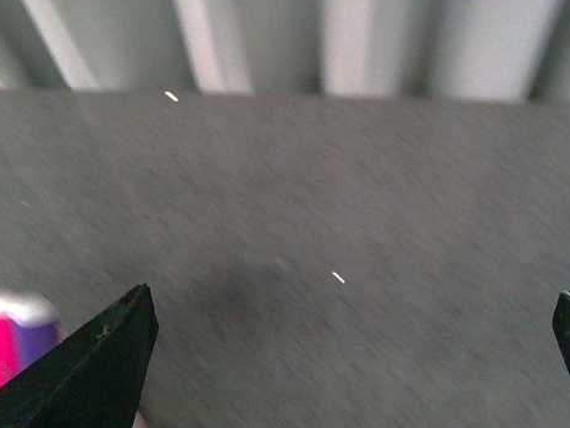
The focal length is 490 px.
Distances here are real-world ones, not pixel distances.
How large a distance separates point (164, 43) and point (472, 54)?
0.29 metres

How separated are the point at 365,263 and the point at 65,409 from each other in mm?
280

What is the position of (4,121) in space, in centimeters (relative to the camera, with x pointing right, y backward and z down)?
(-26.1, -45.7, -8.6)

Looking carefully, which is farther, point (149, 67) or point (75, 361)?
point (149, 67)

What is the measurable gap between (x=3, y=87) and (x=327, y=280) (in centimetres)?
38.5

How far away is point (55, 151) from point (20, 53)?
0.14 m

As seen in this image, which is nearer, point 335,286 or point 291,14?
point 335,286

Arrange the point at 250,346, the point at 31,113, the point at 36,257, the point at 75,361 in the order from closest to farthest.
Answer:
the point at 75,361 → the point at 250,346 → the point at 36,257 → the point at 31,113

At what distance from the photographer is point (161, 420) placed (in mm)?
287

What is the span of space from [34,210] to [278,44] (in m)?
0.25

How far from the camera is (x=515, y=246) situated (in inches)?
13.32

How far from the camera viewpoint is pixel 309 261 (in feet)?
1.13

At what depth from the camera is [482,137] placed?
40.6cm

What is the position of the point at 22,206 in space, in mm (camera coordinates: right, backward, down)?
(-209, -395, -7)

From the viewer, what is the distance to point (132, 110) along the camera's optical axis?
45.3 cm

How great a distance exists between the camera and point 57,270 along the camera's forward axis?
355mm

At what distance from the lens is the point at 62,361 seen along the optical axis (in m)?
0.08

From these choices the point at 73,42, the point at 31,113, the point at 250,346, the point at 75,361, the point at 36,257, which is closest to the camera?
the point at 75,361

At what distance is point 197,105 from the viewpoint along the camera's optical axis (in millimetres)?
453

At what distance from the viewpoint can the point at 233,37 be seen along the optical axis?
41.0 cm

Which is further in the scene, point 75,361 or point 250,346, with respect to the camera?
point 250,346

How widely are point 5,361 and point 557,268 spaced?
12.72 inches

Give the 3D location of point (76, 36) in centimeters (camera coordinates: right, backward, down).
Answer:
(-17.9, -41.7, -15.3)
